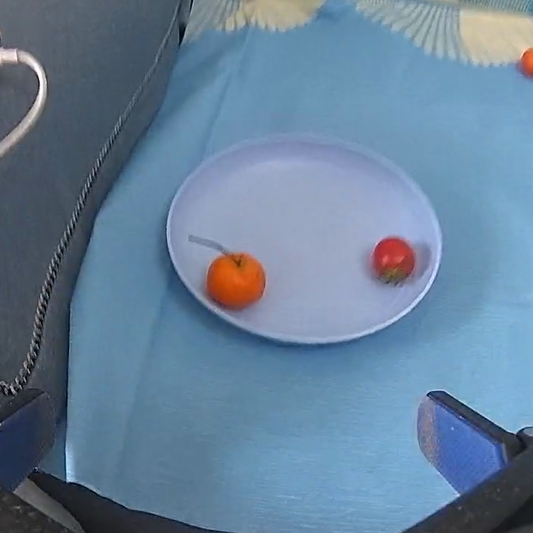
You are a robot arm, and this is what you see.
Input: I need the width of the pale blue plate.
Output: Approximately 19.9 centimetres
Input: please estimate depth for the red tomato @ x=395, y=258
Output: Approximately 38.0 centimetres
